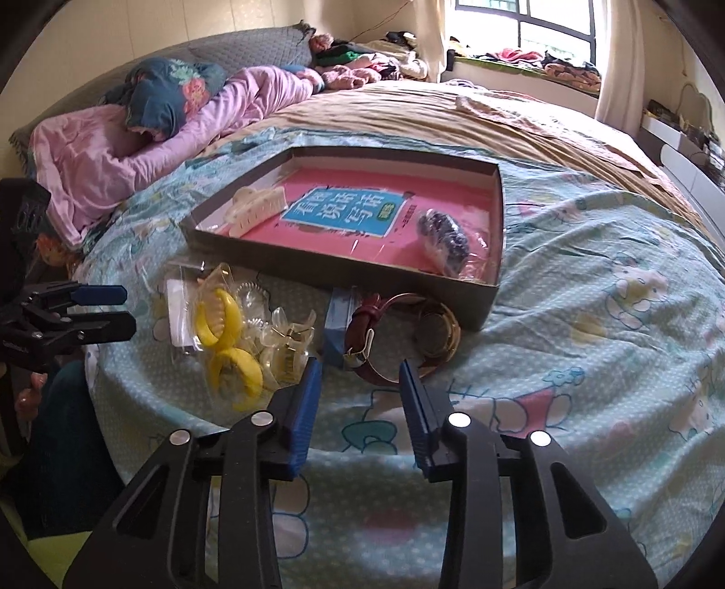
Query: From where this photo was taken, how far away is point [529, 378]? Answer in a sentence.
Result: I'd estimate 0.141 metres.
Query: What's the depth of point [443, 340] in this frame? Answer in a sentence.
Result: It's about 0.167 metres away.
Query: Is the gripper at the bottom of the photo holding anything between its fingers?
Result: No, its fingers are open and empty.
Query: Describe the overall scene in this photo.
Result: A bedroom is seen from behind a pair of black gripper fingers, with another black gripper partly visible at the left. On a bed with patterned blue sheets are an open box with a pink inside, a brown-strapped watch and some clear packages holding yellow curved items. Bedding and piles of clothes lie further back, near a bright window with pale curtains.
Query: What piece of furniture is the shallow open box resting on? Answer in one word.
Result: Bed
